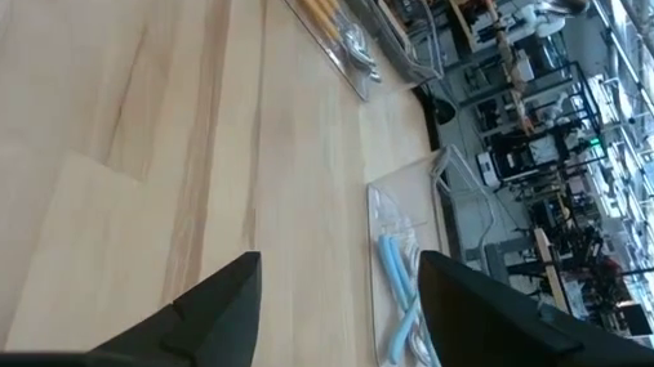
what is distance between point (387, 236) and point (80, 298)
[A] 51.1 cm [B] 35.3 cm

[B] 35.3 cm

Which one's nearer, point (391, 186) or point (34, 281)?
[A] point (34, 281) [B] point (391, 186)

[A] point (34, 281)

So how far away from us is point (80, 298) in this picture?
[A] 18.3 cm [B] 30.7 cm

[A] 18.3 cm

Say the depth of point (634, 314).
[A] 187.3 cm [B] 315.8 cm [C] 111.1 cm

[B] 315.8 cm

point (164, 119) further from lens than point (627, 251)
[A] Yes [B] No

[B] No

